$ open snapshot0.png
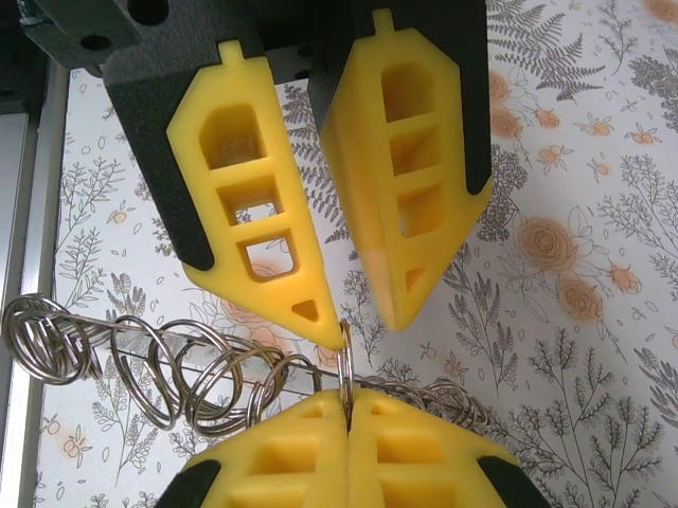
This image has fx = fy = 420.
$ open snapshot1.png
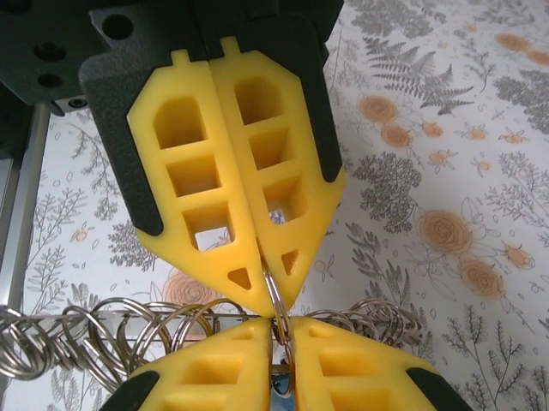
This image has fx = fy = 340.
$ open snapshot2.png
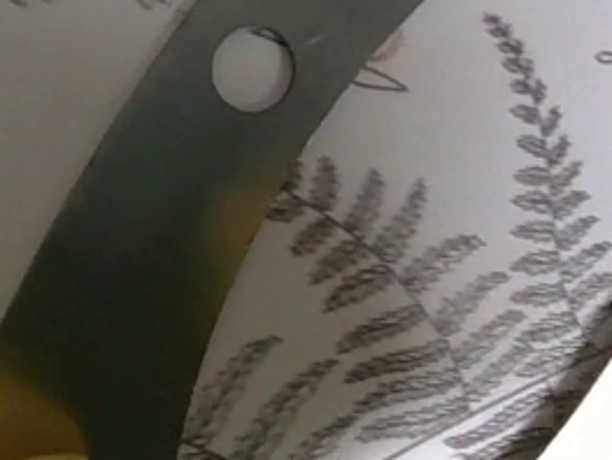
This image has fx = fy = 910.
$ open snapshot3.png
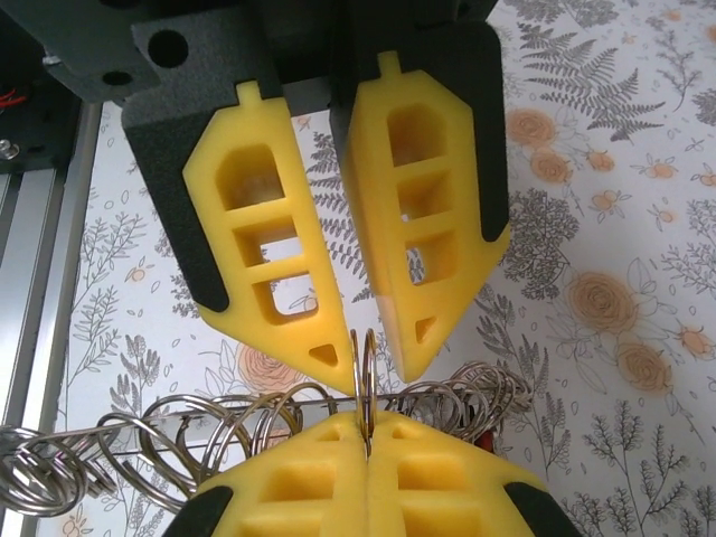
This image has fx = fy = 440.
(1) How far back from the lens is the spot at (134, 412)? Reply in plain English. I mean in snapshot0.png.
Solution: 21.3 cm or so.
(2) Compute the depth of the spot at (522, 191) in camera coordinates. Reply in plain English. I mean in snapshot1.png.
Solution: Close to 28.6 cm.
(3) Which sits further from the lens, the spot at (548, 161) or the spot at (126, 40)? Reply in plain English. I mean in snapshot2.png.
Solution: The spot at (548, 161) sits farther back.
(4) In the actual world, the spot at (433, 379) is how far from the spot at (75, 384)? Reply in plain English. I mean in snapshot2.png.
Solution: That's roughly 4.3 cm.
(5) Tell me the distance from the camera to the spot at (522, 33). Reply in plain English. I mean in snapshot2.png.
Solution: Its depth is about 10.7 cm.
